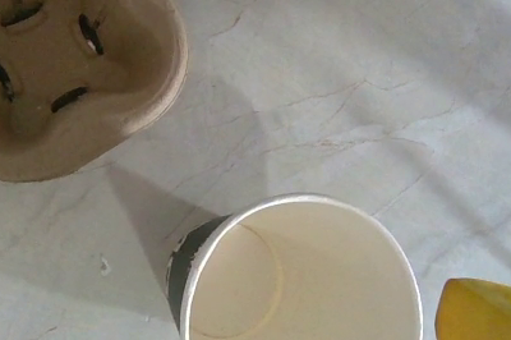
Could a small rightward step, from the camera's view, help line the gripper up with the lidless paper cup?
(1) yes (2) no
(1)
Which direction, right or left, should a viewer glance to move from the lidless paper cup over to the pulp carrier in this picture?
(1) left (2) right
(1)
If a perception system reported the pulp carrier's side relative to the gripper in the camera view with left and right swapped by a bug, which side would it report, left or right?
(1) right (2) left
(1)
